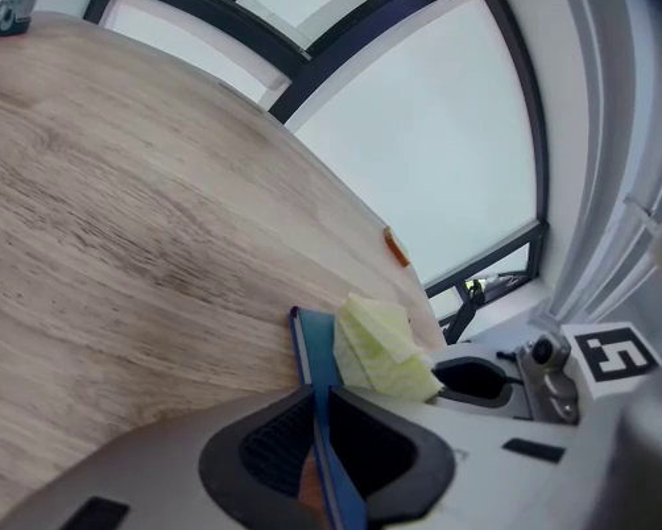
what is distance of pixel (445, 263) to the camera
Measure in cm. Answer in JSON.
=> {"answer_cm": 149.7}
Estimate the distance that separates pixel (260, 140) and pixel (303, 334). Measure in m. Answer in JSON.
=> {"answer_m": 0.294}
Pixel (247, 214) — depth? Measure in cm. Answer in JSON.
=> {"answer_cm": 15.2}
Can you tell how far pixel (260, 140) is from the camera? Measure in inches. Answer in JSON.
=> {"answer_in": 10.6}
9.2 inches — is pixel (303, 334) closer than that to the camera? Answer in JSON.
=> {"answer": true}
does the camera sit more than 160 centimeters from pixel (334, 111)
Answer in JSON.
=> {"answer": false}
